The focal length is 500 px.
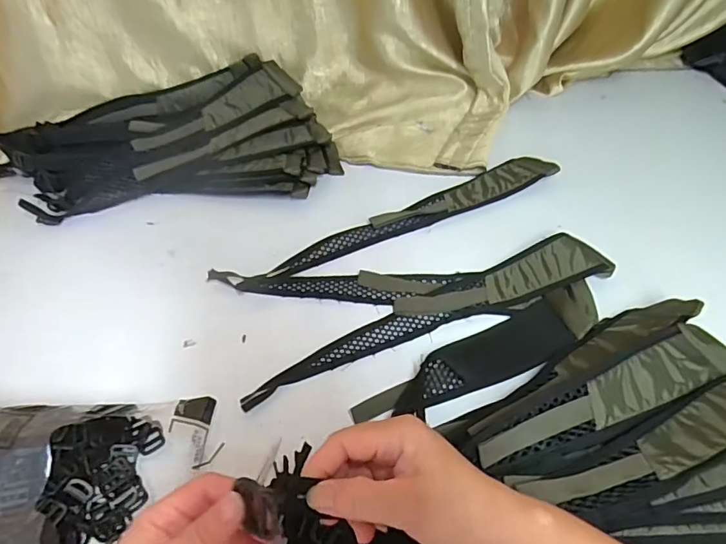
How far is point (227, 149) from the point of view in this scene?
806 millimetres

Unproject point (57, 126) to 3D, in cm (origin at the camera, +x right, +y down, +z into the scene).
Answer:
(-50.6, -24.2, 82.2)

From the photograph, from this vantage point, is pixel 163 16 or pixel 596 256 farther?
pixel 163 16

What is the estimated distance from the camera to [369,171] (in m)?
0.814

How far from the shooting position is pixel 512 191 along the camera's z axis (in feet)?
2.434

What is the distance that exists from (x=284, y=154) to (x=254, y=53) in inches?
7.90

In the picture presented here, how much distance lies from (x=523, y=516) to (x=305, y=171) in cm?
61.4

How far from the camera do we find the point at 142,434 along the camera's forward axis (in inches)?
21.31

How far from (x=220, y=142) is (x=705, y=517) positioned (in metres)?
0.772

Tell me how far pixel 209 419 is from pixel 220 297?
17.7 cm

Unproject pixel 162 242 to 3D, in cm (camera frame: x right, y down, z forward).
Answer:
(-29.4, -4.3, 72.6)

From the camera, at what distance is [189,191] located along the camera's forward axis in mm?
782

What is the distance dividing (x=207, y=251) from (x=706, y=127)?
86.8cm

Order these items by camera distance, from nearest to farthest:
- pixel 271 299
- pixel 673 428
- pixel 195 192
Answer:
pixel 673 428, pixel 271 299, pixel 195 192

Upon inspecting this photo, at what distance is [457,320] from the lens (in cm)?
60.9

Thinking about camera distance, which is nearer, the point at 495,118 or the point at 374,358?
the point at 374,358

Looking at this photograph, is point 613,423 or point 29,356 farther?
point 29,356

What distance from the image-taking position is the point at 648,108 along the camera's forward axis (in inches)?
36.22

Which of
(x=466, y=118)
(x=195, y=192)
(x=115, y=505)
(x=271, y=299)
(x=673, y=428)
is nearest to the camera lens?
(x=673, y=428)

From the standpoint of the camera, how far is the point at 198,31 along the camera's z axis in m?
0.824

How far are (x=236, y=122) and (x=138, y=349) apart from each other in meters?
0.405

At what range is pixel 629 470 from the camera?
41.6 centimetres

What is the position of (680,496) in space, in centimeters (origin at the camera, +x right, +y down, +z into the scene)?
(25.5, 18.1, 39.8)
